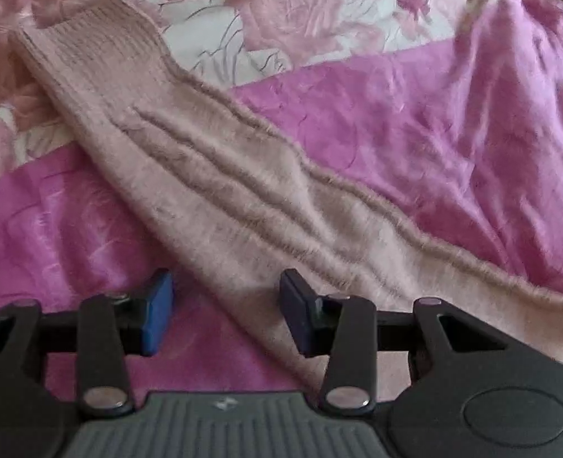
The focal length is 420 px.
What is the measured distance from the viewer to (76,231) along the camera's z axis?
0.511 feet

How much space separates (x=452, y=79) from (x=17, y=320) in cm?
41.5

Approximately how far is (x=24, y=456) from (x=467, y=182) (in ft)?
1.015

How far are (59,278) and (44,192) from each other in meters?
0.041

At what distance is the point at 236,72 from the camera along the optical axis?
0.247 meters

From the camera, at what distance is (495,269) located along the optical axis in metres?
0.245

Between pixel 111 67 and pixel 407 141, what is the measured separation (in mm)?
206

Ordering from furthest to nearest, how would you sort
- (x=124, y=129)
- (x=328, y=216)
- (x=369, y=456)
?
1. (x=328, y=216)
2. (x=124, y=129)
3. (x=369, y=456)

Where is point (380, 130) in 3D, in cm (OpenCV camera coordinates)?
(7.2, -6.8, 28.6)

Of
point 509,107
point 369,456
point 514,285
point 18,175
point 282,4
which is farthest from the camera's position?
point 509,107

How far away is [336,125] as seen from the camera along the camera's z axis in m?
0.266

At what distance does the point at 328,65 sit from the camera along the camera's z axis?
0.290 metres

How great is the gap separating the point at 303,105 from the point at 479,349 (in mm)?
208

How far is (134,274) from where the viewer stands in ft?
0.518

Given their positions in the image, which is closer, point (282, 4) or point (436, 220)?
point (436, 220)

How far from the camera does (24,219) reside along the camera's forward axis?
0.147 m

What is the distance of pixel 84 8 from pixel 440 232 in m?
0.262

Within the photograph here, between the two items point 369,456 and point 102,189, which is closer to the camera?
point 369,456

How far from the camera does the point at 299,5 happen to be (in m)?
0.297

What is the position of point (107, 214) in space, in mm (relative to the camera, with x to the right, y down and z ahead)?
(-73, -5, 166)

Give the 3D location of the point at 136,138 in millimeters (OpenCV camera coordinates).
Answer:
(-68, -42, 185)

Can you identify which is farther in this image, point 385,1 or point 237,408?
point 385,1

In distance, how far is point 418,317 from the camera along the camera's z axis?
0.309 ft
